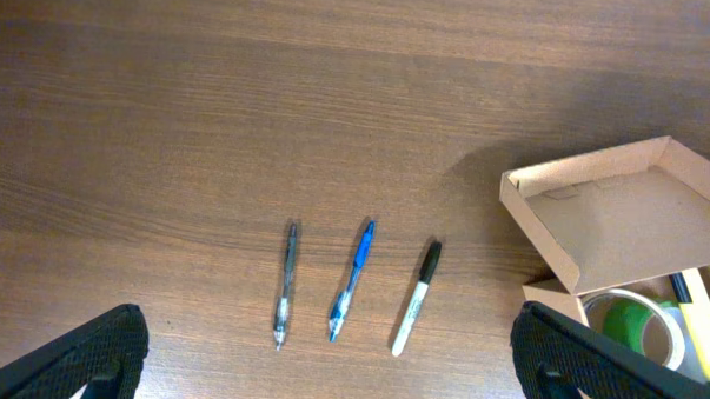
Is the tape roll at (664, 318) left or right of the robot hand? Reply in plain English.
Answer:
Right, that's it.
Lateral offset, tool tip to the blue pen at (339, 311)? Reply in plain English.
Answer:
Maybe 0.6 centimeters right.
Is the fingertip distance to the grey pen at (281, 306) shorter than 30 centimeters? (Y/N)
Answer:
N
How much does the wrist need to advance for the fingertips to be even with the tape roll at (664, 318)? Reply in plain English.
Answer:
Looks like 20.5 centimeters.
How far forward must the end effector still travel before its fingertips draw level with the blue pen at (339, 311)? Reply in plain English.
Answer:
Roughly 25.9 centimeters ahead of the tips.
